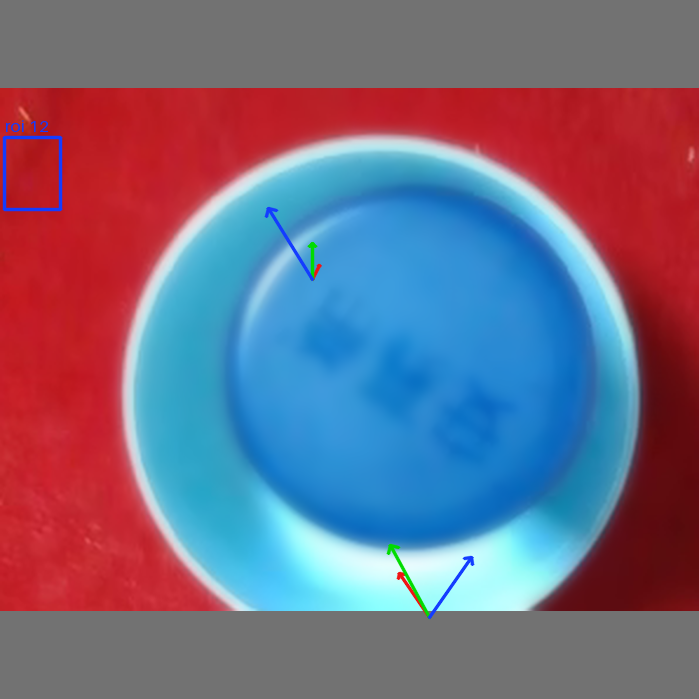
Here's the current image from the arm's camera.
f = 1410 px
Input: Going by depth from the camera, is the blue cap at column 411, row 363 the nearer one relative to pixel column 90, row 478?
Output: yes
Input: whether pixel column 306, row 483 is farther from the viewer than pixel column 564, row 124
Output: no
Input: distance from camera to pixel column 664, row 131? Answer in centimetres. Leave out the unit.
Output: 36.3
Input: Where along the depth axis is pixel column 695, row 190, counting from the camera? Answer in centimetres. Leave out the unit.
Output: 36.4
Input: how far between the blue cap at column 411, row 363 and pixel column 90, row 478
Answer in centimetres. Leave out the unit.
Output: 20.5
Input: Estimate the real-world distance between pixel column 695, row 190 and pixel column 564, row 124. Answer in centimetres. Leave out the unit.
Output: 3.6
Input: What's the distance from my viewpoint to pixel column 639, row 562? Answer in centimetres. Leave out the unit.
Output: 36.8
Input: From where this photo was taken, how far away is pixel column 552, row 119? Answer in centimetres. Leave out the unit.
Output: 36.5
